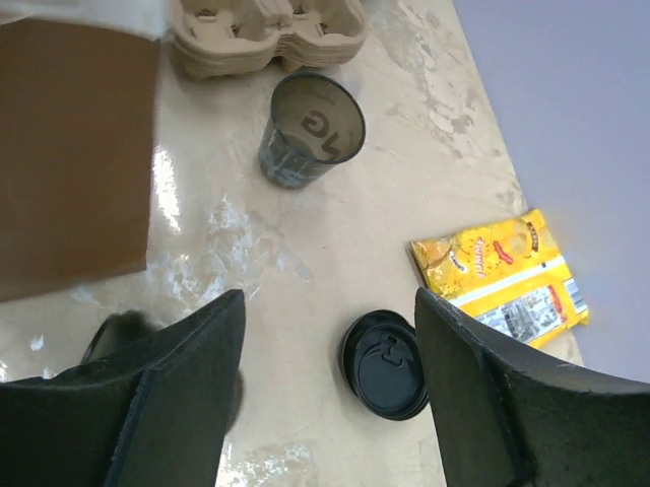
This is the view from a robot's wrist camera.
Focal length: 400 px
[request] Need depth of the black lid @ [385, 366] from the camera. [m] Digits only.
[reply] 0.383
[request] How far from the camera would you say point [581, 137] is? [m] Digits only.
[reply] 0.508
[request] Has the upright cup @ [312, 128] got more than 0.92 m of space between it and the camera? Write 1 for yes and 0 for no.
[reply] 0
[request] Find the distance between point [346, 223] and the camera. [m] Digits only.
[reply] 0.438
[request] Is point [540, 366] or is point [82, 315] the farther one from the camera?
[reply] point [82, 315]
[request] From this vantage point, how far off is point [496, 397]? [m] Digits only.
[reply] 0.075
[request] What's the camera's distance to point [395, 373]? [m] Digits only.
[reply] 0.385
